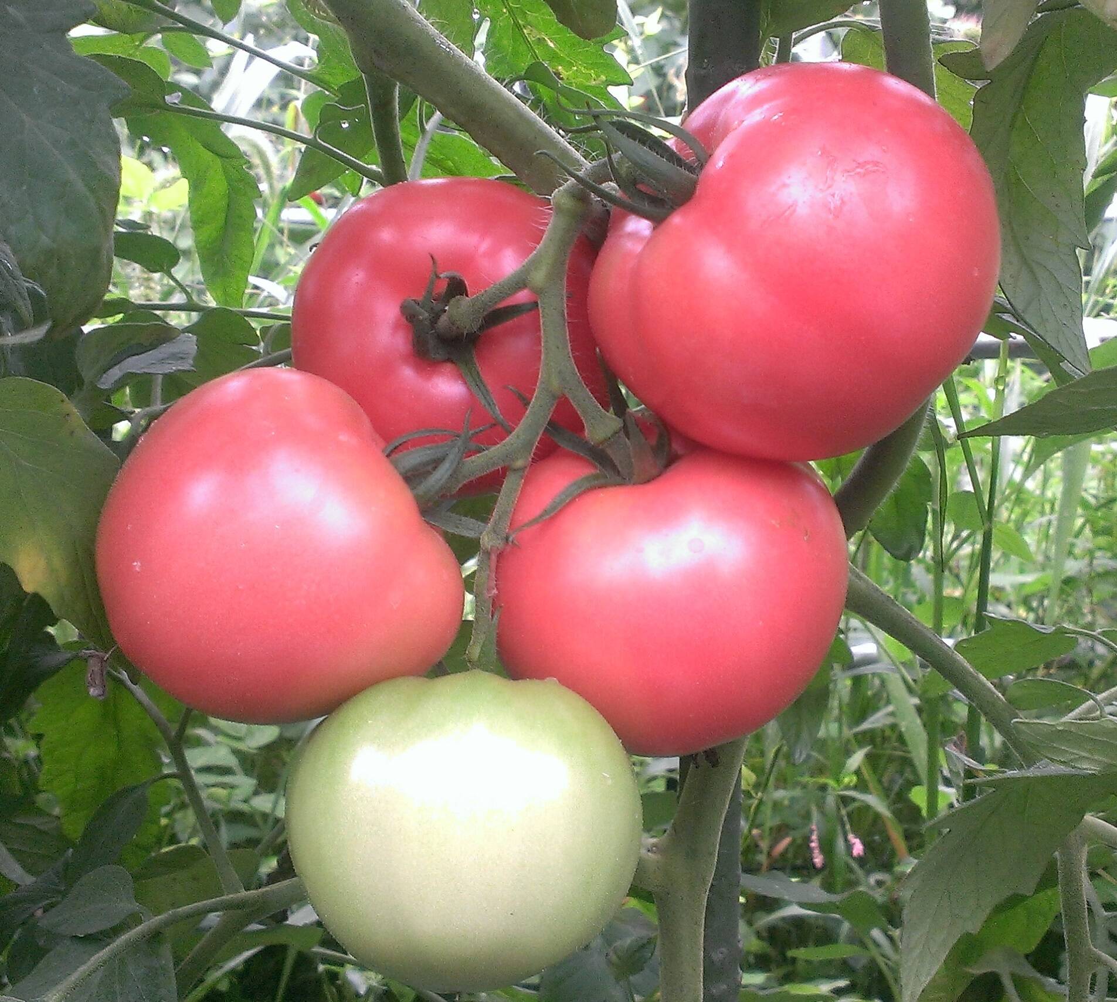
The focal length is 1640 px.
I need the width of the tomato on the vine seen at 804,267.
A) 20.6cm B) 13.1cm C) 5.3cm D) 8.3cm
D
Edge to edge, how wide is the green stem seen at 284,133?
0.3cm
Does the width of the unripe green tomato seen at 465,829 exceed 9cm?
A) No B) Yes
A
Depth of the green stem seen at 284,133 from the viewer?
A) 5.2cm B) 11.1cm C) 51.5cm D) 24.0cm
C
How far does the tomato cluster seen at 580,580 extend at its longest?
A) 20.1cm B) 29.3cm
A
